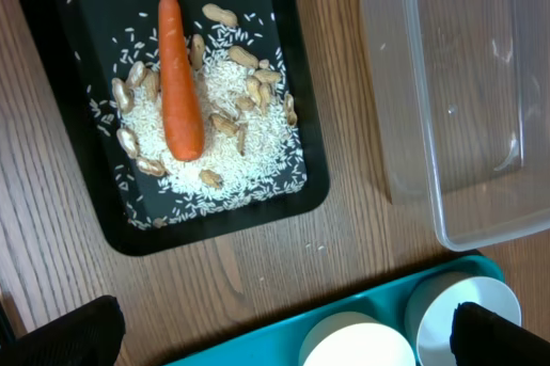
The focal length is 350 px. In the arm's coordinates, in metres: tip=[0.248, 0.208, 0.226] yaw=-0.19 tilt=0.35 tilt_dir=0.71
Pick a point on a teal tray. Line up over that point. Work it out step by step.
Teal tray: at (252, 359)
Spot straight below the gripper: (231, 184)
Error right in the picture ≈ 0.017 m
Error up in the picture ≈ -0.181 m
Picture right, in the arm's axes = (cos(yaw), sin(yaw)) = (cos(-0.19), sin(-0.19)) = (0.982, -0.189)
Picture up, in the arm's axes = (-sin(yaw), cos(yaw)) = (0.189, 0.982)
Move = error right * picture right + error up * picture up = 0.017 * (0.982, -0.189) + (-0.181) * (0.189, 0.982) = (-0.018, -0.181) m
New position = tip + move = (0.248, 0.208) + (-0.018, -0.181) = (0.230, 0.027) m
Distance to move = sqrt((-0.018)^2 + (-0.181)^2) = 0.182 m
Already lined up (within 0.02 m)? 0.182 >= 0.02, so no
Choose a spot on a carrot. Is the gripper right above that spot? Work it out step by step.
Carrot: at (184, 124)
Spot straight below the gripper: (231, 184)
Error right in the picture ≈ -0.037 m
Error up in the picture ≈ 0.053 m
Picture right, in the arm's axes = (cos(yaw), sin(yaw)) = (cos(-0.19), sin(-0.19)) = (0.982, -0.189)
Picture up, in the arm's axes = (-sin(yaw), cos(yaw)) = (0.189, 0.982)
Move = error right * picture right + error up * picture up = -0.037 * (0.982, -0.189) + 0.053 * (0.189, 0.982) = (-0.026, 0.059) m
New position = tip + move = (0.248, 0.208) + (-0.026, 0.059) = (0.222, 0.267) m
Distance to move = sqrt((-0.026)^2 + 0.059^2) = 0.064 m
Lined up (within 0.02 m)? 0.064 >= 0.02, so no
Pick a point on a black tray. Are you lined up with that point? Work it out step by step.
Black tray: at (134, 241)
Spot straight below the gripper: (231, 184)
Error right in the picture ≈ -0.084 m
Error up in the picture ≈ -0.046 m
Picture right, in the arm's axes = (cos(yaw), sin(yaw)) = (cos(-0.19), sin(-0.19)) = (0.982, -0.189)
Picture up, in the arm's axes = (-sin(yaw), cos(yaw)) = (0.189, 0.982)
Move = error right * picture right + error up * picture up = -0.084 * (0.982, -0.189) + (-0.046) * (0.189, 0.982) = (-0.091, -0.029) m
New position = tip + move = (0.248, 0.208) + (-0.091, -0.029) = (0.157, 0.179) m
Distance to move = sqrt((-0.091)^2 + (-0.029)^2) = 0.096 m
Lined up (within 0.02 m)? 0.096 >= 0.02, so no
